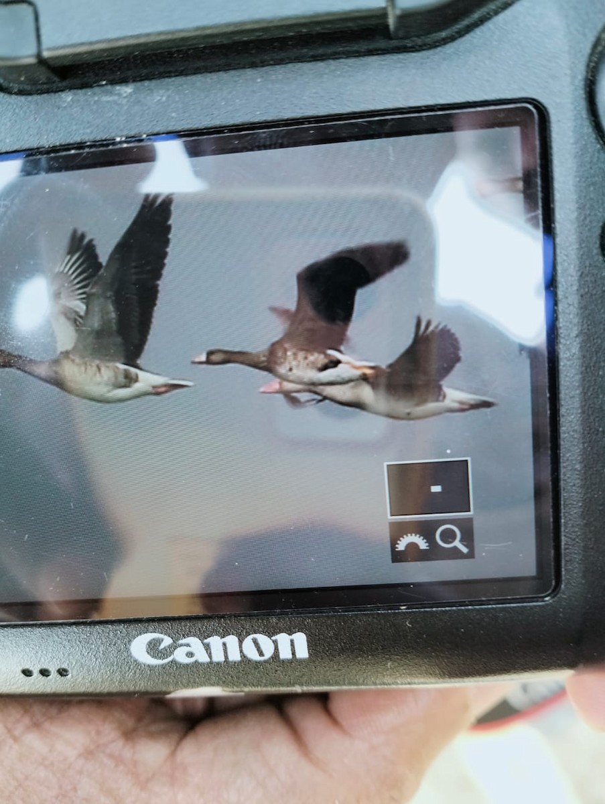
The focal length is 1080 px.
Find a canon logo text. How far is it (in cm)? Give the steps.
Pixel: (217, 648)
Edges: (130, 650), (307, 647)
Apparent span = sqrt((307 - 130)**2 + (650 - 647)**2) = 177 px
Real span ~ 1.7 cm
Distance from the camera = focal length * real span / apparent span = 1080 * 1.7 / 177 = 10.4 cm
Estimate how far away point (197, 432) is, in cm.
9.9
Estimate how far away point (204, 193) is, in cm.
9.6
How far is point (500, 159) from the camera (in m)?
0.094
